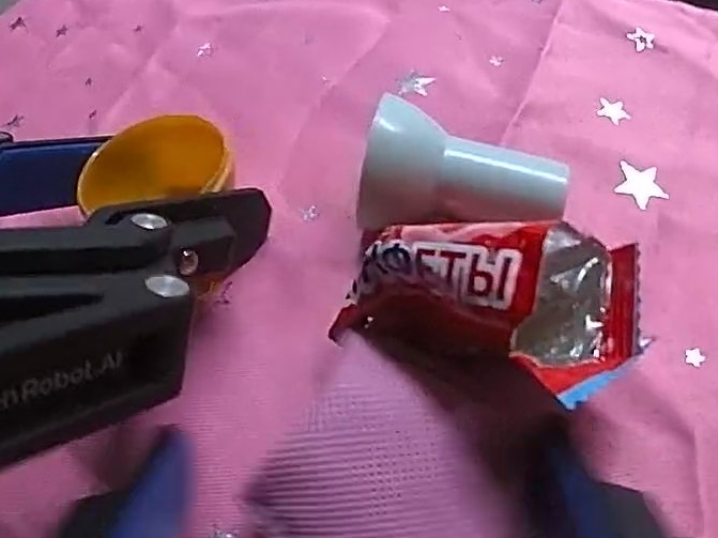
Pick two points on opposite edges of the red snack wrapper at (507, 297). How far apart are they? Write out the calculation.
Actual span ≈ 5.3 cm
Edge pixels: (363, 254), (638, 336)
Span in pixels = √((638 − 363)² + (336 − 254)²) = 287 px
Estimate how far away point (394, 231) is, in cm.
12.1
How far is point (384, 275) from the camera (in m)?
0.12
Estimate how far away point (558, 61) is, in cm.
20.1
